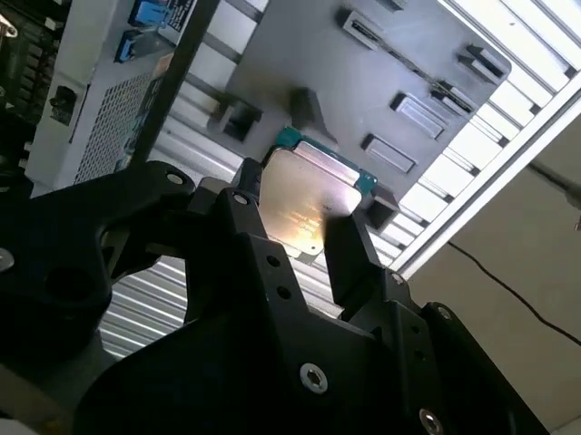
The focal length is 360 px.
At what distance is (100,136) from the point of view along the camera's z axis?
9.27 inches

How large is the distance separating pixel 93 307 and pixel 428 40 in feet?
1.138

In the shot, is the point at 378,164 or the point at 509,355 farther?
the point at 509,355

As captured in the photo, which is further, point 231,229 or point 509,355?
point 509,355

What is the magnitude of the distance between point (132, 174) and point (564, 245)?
1.760m

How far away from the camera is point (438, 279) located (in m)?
1.533

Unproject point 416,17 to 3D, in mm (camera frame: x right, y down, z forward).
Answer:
(109, -173, 308)

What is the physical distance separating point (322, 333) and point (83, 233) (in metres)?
0.055

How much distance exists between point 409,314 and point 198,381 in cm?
5.9

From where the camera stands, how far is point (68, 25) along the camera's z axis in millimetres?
161

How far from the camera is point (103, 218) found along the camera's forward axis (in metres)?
0.079

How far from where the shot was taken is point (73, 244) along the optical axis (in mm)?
69

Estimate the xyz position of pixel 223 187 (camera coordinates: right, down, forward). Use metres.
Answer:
(-0.023, -0.010, 0.123)

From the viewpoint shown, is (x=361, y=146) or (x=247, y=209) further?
(x=361, y=146)

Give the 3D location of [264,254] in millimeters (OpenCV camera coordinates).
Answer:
(-6, 9, 86)

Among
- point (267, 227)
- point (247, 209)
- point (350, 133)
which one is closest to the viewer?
point (247, 209)

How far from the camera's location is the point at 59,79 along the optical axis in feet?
0.572

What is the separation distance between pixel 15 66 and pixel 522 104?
47.1 centimetres

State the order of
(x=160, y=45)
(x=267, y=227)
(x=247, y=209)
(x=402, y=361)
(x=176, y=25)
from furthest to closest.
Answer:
1. (x=176, y=25)
2. (x=160, y=45)
3. (x=267, y=227)
4. (x=247, y=209)
5. (x=402, y=361)

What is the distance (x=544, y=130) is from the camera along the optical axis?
36.7 cm

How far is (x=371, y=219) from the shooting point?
0.390 metres

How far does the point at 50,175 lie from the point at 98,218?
6.05 inches

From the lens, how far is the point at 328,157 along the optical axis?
13.7 cm
